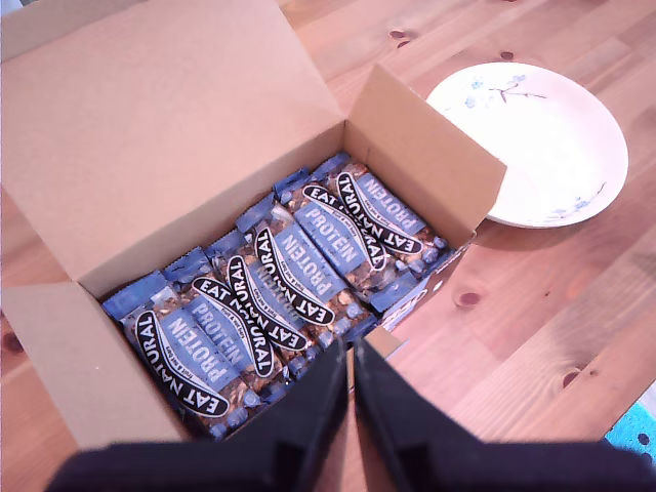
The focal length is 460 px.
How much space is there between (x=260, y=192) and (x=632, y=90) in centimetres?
44.2

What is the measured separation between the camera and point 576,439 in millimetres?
352

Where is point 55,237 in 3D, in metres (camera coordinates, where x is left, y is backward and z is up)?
(0.179, -0.299, 0.009)

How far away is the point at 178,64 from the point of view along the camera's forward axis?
329 millimetres

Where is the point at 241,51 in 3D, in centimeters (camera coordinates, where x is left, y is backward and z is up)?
(6.9, -34.5, 14.8)

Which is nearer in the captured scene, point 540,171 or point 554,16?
point 540,171

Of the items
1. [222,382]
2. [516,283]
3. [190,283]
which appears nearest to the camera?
[222,382]

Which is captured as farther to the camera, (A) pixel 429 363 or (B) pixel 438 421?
(A) pixel 429 363

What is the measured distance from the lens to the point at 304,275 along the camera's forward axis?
13.49 inches

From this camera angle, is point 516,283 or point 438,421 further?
point 516,283

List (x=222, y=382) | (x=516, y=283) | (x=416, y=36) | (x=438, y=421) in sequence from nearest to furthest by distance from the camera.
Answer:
(x=438, y=421) < (x=222, y=382) < (x=516, y=283) < (x=416, y=36)

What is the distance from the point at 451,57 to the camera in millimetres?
537

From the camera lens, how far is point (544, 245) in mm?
427

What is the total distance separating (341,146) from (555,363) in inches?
9.87

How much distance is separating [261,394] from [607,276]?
317 mm

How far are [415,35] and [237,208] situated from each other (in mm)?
340

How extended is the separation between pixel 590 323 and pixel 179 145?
359mm

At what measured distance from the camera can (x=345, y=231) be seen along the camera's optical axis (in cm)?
35.7

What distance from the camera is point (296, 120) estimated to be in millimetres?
357

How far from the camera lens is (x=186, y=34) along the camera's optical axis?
0.331 meters

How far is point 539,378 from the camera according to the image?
1.218 ft

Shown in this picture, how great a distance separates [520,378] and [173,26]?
371mm

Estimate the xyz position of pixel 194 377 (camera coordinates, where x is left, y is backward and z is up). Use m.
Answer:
(0.091, -0.300, -0.081)
